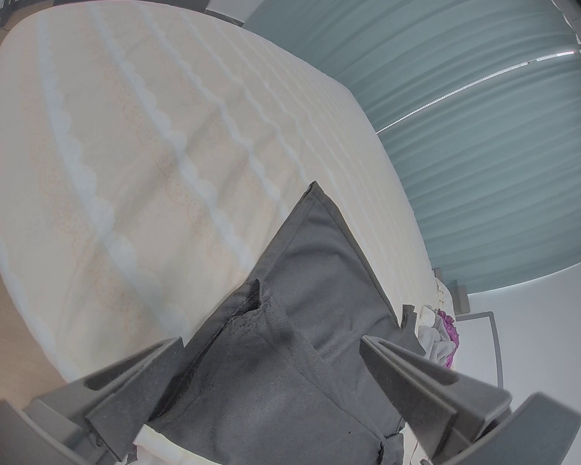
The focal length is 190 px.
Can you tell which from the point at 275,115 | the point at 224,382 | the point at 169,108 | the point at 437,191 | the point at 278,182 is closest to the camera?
the point at 224,382

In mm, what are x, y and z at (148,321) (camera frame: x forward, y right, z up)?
(91, -87, -54)

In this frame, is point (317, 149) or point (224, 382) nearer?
point (224, 382)

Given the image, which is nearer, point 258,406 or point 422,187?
point 258,406

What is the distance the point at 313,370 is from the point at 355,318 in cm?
11.2

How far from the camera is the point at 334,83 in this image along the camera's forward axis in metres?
0.857

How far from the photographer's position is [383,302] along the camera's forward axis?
1.100ft

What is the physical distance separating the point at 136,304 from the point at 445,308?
1.629 metres

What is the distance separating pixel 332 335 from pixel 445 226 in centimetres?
180.3

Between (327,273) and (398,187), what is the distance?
1.001m

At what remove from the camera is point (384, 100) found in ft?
4.160

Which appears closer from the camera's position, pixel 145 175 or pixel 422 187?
pixel 145 175

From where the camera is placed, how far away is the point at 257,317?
5.49 inches

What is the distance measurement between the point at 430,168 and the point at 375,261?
4.737 ft

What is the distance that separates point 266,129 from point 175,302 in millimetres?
232

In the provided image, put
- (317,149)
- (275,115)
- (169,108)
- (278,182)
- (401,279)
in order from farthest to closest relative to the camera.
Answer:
(401,279) → (317,149) → (275,115) → (278,182) → (169,108)

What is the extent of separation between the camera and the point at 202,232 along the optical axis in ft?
0.454

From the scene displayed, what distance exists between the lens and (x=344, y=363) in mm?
199

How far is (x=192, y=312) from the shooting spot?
11.5 centimetres

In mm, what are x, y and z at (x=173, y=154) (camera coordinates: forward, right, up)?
(135, -93, 65)

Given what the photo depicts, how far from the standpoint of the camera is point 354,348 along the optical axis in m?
0.220

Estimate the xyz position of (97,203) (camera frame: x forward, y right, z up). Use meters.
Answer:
(0.085, -0.119, 0.021)

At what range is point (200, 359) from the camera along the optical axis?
9.8 cm
